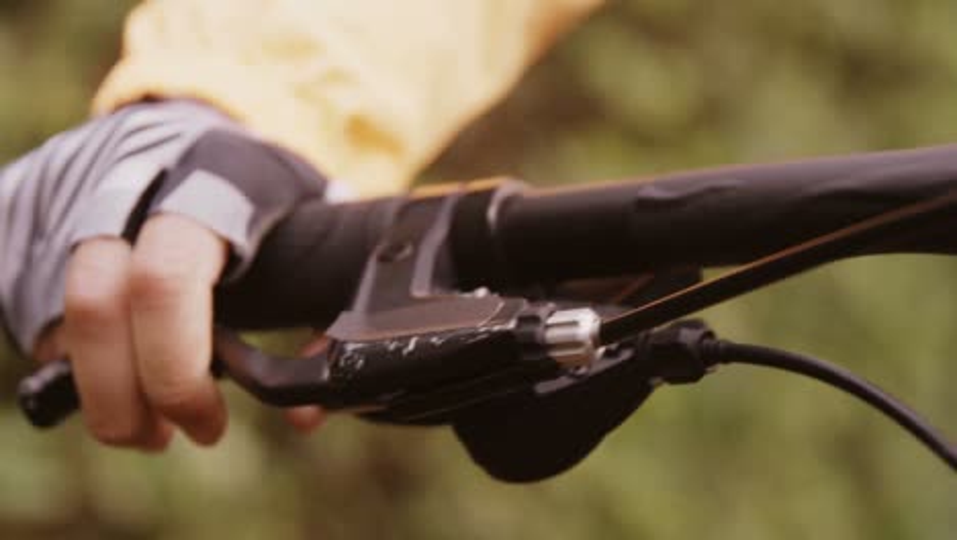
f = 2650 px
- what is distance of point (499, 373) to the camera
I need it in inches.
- Point (499, 373) sits about 26.5 in away.
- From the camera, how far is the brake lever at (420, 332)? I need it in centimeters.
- The brake lever at (420, 332) sits about 69.2 cm away.
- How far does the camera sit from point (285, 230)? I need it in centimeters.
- It's 78.6 cm away.
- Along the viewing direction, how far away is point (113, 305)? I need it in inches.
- About 30.5 in.
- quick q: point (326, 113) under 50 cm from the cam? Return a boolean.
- False
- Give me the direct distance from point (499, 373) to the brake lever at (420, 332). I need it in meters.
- ~0.029 m
